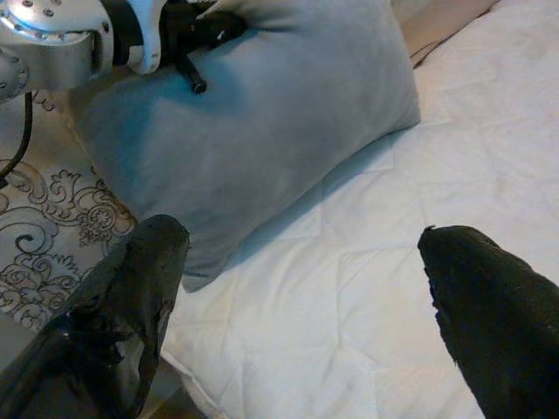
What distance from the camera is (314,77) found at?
0.343 meters

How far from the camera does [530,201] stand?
0.339m

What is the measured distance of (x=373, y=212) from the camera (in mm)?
378

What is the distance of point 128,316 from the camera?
0.064 meters

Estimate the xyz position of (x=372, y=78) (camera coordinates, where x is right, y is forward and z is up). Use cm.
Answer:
(10.2, 37.9, 14.0)

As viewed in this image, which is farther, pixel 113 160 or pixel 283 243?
pixel 283 243

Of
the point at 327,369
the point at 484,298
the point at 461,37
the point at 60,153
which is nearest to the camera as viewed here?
the point at 484,298

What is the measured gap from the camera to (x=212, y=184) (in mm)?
320

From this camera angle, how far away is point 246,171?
0.331 metres

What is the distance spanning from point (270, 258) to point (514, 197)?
0.823 ft

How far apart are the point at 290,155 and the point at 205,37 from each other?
0.426ft

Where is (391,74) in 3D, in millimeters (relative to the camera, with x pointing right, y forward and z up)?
(128, 394, 150)

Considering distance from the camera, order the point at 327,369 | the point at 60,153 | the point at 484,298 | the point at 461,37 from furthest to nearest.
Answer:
the point at 461,37
the point at 60,153
the point at 327,369
the point at 484,298

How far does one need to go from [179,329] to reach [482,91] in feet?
1.656

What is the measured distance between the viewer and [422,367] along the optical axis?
0.257m

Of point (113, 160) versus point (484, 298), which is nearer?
point (484, 298)

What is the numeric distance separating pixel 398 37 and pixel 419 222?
21.2cm

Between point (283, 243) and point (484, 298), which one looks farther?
point (283, 243)

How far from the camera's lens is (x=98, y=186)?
39.6cm

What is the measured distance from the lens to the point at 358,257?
1.115 ft

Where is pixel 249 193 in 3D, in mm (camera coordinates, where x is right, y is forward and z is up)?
(-27, 337, 14)

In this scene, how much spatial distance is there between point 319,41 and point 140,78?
0.170 metres

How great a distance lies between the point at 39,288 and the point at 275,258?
0.242m
